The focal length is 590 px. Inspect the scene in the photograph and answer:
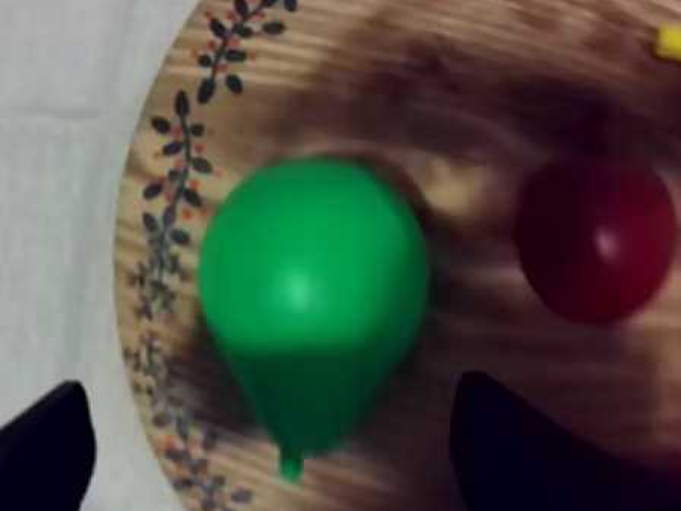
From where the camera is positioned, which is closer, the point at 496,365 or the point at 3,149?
the point at 496,365

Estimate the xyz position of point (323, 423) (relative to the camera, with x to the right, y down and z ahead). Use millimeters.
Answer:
(-4, 43, 147)

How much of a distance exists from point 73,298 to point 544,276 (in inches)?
6.51

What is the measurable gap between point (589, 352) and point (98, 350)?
0.571ft

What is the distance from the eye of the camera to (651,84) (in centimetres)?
17.0

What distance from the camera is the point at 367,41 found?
18.2 cm

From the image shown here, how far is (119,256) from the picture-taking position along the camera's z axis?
193 millimetres

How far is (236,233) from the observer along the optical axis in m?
0.14

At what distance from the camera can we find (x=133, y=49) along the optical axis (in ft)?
0.65

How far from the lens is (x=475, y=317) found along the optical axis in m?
0.18

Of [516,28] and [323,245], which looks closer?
[323,245]

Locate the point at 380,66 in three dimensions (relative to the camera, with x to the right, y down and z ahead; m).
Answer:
(0.013, -0.060, 0.182)

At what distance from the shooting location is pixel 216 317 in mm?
149

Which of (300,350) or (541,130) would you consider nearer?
(300,350)

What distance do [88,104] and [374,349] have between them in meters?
0.14

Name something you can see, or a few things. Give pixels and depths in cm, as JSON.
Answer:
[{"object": "pear", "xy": [313, 292], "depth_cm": 13.5}]

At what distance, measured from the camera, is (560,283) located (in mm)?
143

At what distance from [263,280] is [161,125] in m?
0.08
